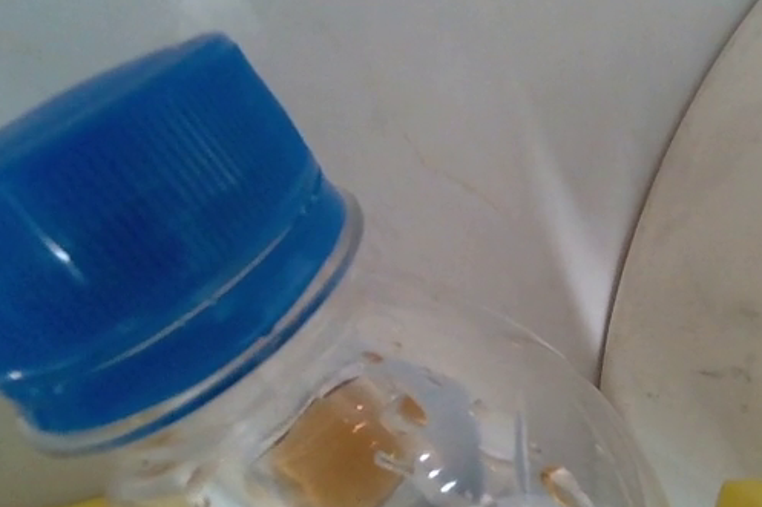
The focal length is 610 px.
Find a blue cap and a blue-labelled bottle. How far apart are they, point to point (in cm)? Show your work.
Blue cap: pixel (140, 227), depth ≈ 6.4 cm
Blue-labelled bottle: pixel (362, 467), depth ≈ 8.0 cm
Offset in the image plane ≈ 3.7 cm
Depth offset = 8.0 - 6.4 = 1.6 cm
Distance = sqrt(offset in the image plane^2 + depth offset^2) = sqrt(3.7^2 + 1.6^2) = 4.0 cm
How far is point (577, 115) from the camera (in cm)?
10.8
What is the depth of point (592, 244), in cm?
12.0
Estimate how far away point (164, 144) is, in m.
0.064
